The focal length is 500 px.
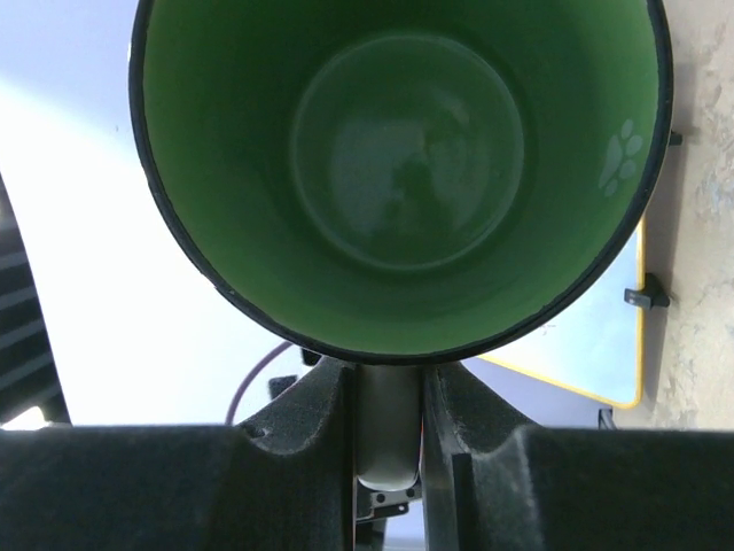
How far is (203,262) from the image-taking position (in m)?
0.100

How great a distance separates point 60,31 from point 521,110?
778 mm

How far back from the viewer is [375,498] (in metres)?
0.313

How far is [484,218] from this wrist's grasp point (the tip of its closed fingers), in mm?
45

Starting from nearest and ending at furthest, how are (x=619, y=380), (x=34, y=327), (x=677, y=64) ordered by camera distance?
(x=677, y=64)
(x=619, y=380)
(x=34, y=327)

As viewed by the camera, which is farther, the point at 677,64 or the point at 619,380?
the point at 619,380

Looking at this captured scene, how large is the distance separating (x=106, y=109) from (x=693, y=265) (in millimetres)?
759

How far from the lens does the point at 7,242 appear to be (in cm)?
211.6

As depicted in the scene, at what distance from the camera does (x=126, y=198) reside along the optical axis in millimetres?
773

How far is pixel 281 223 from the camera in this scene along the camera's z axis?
14.2cm

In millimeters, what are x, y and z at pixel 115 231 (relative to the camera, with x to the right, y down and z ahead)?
(-391, -68, 797)

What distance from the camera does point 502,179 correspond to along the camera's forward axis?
0.146 meters

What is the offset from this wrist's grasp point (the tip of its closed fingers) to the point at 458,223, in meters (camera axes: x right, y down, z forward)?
(0.021, -0.034, 0.002)

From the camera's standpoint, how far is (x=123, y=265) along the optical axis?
0.817 meters

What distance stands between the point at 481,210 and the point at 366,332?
0.058 m

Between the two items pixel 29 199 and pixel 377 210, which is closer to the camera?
pixel 377 210

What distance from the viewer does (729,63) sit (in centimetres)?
34.1

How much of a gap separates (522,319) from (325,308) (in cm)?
4.9

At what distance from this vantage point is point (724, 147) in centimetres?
35.4

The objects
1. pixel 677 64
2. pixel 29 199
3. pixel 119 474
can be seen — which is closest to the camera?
pixel 119 474

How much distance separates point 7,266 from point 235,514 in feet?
8.329

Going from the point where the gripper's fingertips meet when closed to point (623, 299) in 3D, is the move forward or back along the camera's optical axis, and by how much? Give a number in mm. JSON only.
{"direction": "forward", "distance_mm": 341}

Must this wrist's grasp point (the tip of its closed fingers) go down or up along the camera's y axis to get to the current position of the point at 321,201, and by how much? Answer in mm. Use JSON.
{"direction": "up", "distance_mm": 40}

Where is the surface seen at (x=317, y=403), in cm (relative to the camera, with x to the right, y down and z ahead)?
(-0.9, 2.2, 8.7)

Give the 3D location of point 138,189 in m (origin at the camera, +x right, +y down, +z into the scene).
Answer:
(-0.341, -0.127, 0.765)

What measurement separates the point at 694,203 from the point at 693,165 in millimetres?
32

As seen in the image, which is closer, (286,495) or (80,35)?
(286,495)
